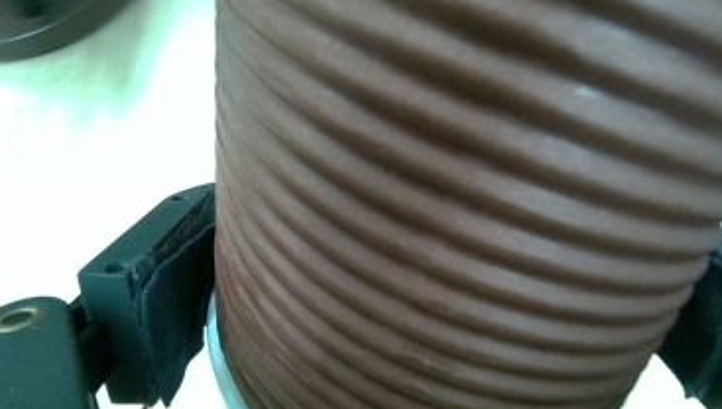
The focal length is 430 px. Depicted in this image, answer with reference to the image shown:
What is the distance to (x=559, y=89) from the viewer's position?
3.5 centimetres

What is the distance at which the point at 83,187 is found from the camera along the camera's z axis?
13.4 centimetres

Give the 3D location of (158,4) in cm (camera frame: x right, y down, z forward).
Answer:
(-6.8, -6.7, 14.2)

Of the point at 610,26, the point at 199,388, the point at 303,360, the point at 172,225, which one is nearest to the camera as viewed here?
the point at 610,26

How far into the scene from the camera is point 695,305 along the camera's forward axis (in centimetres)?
6.6

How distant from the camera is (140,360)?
0.068 m

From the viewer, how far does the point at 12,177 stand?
0.432 feet

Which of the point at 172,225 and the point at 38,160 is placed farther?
the point at 38,160

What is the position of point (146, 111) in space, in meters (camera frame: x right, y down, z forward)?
(-0.070, -0.030, 0.138)

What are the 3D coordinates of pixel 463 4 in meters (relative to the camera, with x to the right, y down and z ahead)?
(0.008, -0.015, 0.033)

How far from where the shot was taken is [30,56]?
0.133 m

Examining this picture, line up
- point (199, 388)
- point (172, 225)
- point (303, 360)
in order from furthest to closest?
point (199, 388)
point (172, 225)
point (303, 360)

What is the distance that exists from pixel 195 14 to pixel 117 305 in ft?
0.372

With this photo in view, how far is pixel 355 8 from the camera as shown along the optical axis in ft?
0.117

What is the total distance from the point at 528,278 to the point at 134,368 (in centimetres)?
6.1

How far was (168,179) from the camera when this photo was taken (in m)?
0.137

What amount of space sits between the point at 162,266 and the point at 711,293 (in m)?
0.085

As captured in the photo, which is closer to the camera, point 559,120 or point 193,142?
point 559,120

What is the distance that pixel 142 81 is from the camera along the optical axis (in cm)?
13.9

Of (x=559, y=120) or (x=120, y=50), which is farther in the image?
(x=120, y=50)

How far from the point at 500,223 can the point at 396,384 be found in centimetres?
2.3

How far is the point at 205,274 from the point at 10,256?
0.297 ft
